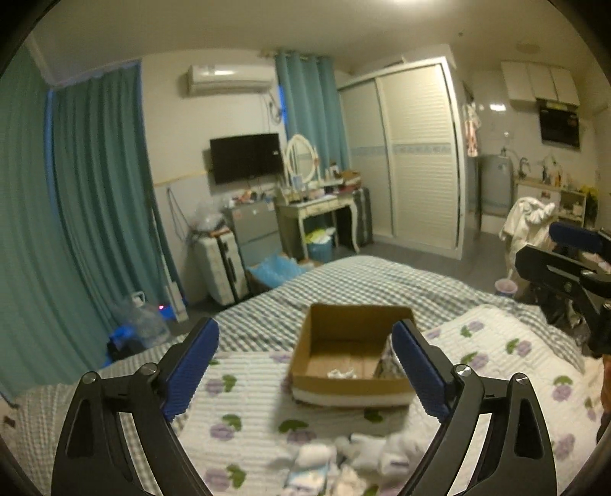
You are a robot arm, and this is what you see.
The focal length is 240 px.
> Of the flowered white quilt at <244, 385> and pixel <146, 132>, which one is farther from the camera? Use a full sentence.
Comparing how far pixel <146, 132> and the flowered white quilt at <244, 385> are from the camera, the farther is pixel <146, 132>.
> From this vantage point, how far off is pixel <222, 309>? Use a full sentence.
The range from the camera to pixel <222, 309> is 1.92 metres.
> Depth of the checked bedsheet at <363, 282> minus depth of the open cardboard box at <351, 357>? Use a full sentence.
The camera's distance to the checked bedsheet at <363, 282> is greater than its distance to the open cardboard box at <351, 357> by 0.25 metres.
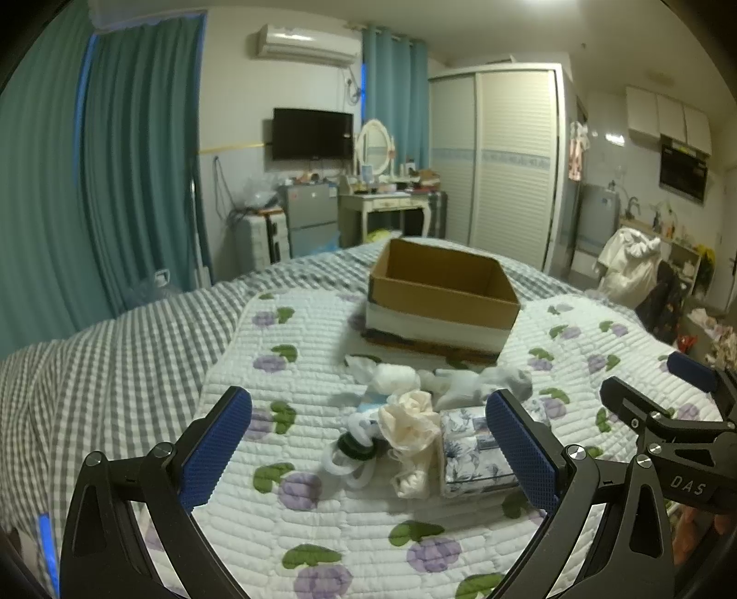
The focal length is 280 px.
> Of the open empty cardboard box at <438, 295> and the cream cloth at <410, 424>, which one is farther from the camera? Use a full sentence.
Comparing how far the cream cloth at <410, 424> and the open empty cardboard box at <438, 295> are from the camera, the farther is the open empty cardboard box.
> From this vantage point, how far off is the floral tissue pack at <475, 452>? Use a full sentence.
The range from the camera to the floral tissue pack at <475, 452> is 0.21 metres.
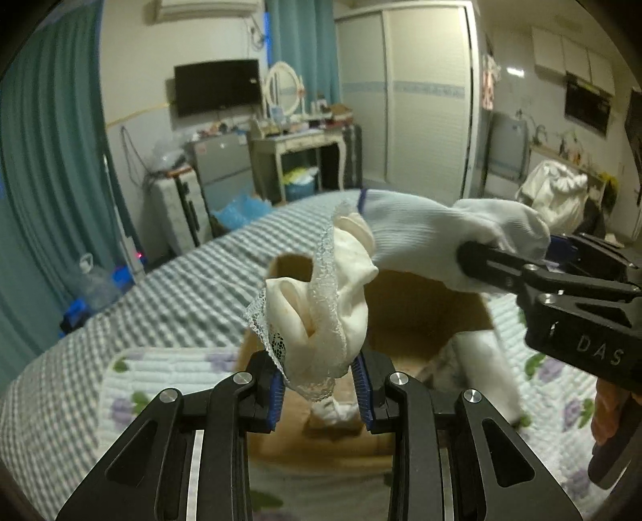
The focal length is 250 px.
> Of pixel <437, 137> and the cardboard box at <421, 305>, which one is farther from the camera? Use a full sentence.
Comparing how far the cardboard box at <421, 305> and pixel <437, 137> are from the camera, the farther is pixel <437, 137>.
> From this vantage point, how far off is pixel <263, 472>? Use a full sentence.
The range from the camera to pixel <263, 472> is 0.17 metres.
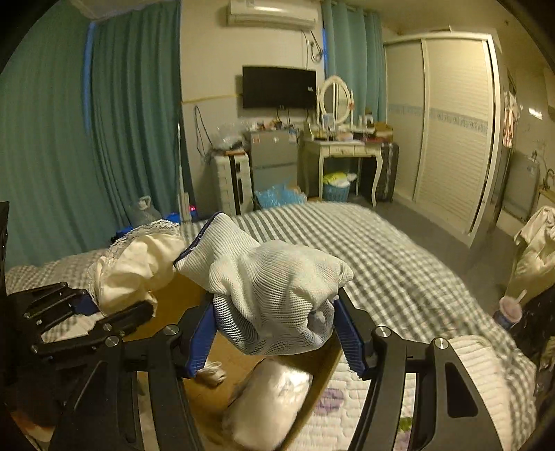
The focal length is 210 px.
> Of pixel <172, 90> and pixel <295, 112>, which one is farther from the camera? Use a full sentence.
Comparing how far pixel <295, 112> and pixel <172, 90> are from the camera, the farther is pixel <295, 112>.
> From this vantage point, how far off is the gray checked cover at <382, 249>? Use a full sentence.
The range from the camera to the gray checked cover at <382, 249> is 0.43 metres.
